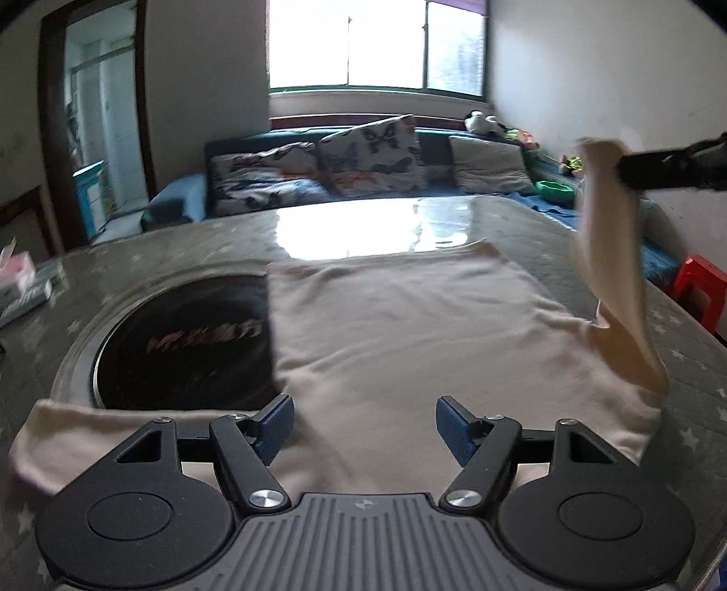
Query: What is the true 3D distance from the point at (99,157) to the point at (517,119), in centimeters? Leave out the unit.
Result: 443.2
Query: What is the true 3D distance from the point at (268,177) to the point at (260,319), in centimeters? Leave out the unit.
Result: 161.6
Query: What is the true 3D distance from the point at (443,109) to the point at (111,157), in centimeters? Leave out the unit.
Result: 370.6
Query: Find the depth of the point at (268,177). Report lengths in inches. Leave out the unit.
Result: 65.6
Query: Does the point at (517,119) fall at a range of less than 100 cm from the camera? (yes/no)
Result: no
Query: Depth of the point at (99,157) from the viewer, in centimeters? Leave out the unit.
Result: 267.7
